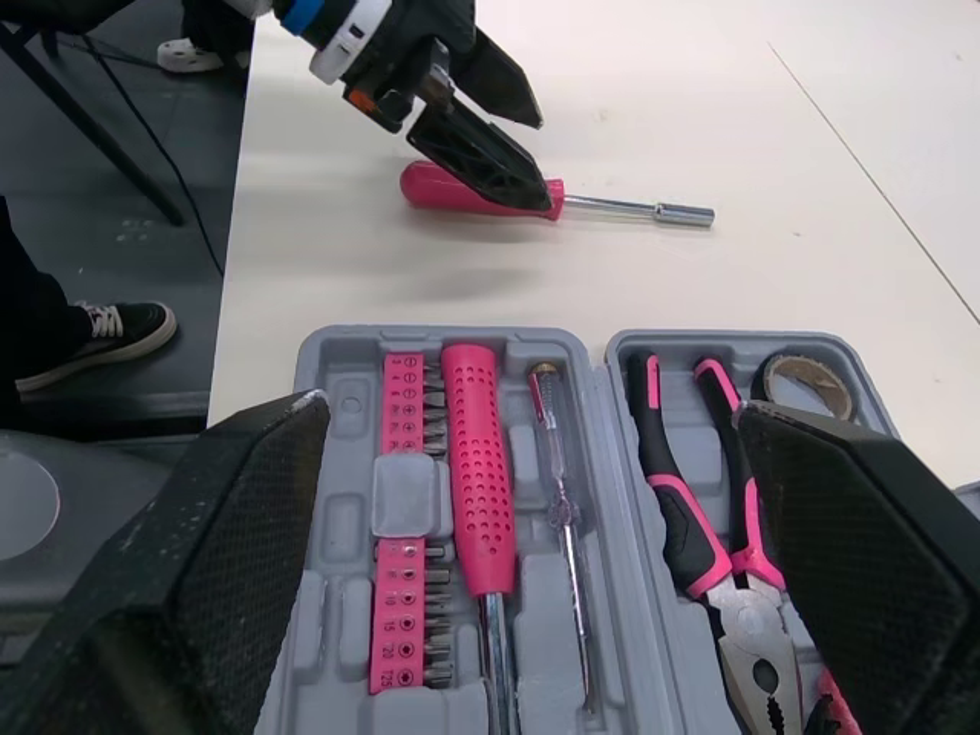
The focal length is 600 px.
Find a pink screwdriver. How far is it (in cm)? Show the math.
Position in the image: (431, 187)
Edge pixels: (554, 219), (560, 180)
Span in pixels = √((560 - 554)² + (219 - 180)²) = 39 px
Actual span ≈ 2.0 cm
Distance = focal length · actual span / span in pixels = 600 · 2.0 / 39 = 30.8 cm
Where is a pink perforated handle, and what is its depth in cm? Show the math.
Position in the image: (478, 460)
Edge pixels: (470, 345), (489, 593)
Span in pixels = √((489 - 470)² + (593 - 345)²) = 249 px
Actual span ≈ 9.7 cm
Distance = focal length · actual span / span in pixels = 600 · 9.7 / 249 = 23.4 cm
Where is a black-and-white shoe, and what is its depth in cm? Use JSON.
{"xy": [127, 329], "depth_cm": 100.9}
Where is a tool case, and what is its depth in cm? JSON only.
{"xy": [659, 682], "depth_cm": 18.6}
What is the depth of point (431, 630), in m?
0.195
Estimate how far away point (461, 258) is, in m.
0.304
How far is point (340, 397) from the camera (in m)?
0.246
